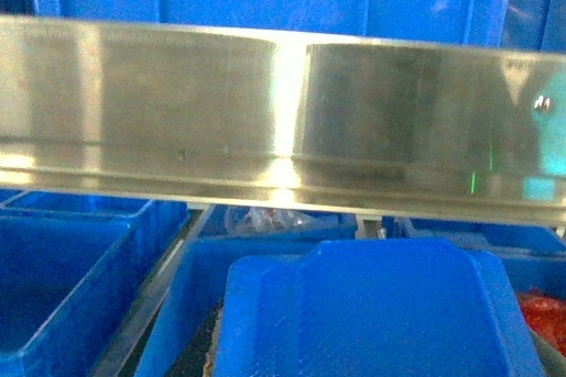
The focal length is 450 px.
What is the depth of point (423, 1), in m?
0.28
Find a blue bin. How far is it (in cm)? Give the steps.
Location: (347, 341)
Edges: (219, 345), (532, 345)
Size in pixels = 532 - 219 = 313 px
Real size ≈ 4.7 cm
Depth = focal length × real size / size in pixels = 450 × 4.7 / 313 = 6.8 cm
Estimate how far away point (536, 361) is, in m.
0.07
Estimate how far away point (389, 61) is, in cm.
22.8
